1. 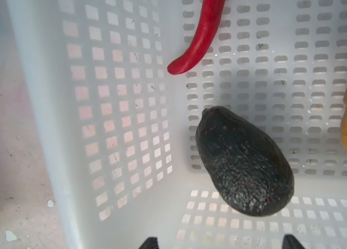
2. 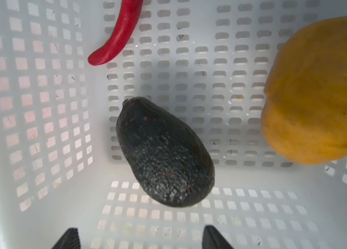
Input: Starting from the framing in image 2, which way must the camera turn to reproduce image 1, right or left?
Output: left
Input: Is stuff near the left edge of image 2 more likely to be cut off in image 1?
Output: no
